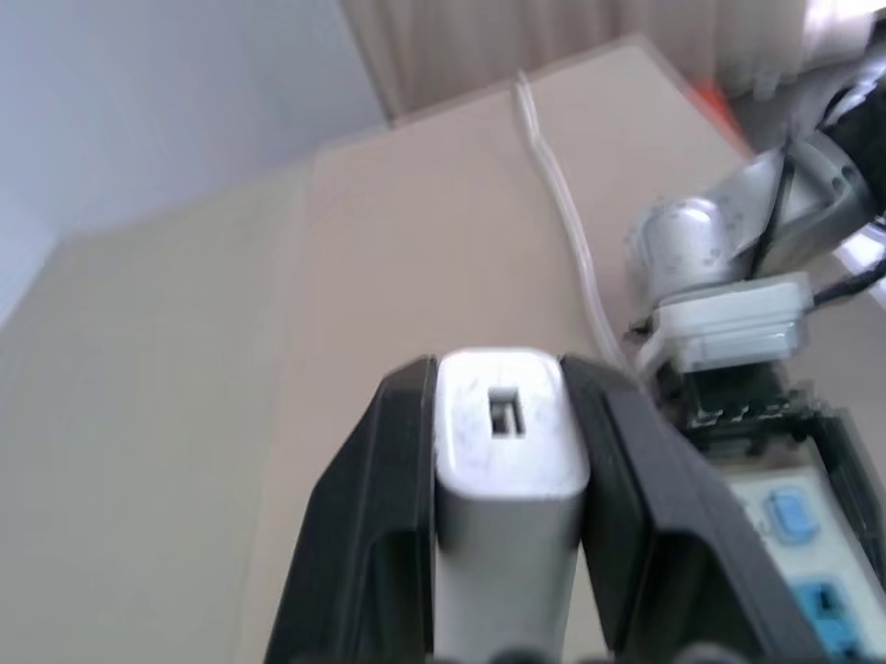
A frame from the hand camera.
| the switch at (792,515) grip opening | 1.5 cm. |
| the switch at (792,515) distance from lens | 22.0 cm. |
